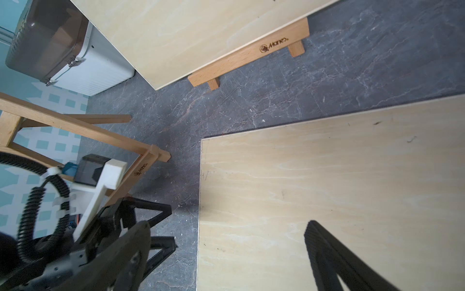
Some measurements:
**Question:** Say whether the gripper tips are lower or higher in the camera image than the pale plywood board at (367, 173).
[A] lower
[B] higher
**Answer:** [A] lower

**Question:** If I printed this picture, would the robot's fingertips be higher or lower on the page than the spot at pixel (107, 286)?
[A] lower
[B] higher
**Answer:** [B] higher

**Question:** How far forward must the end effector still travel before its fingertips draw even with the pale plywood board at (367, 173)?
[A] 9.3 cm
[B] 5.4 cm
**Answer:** [A] 9.3 cm

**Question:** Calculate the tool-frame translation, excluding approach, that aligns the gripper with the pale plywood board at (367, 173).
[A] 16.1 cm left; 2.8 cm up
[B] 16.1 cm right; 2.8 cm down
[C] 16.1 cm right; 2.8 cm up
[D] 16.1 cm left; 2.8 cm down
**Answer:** [B] 16.1 cm right; 2.8 cm down

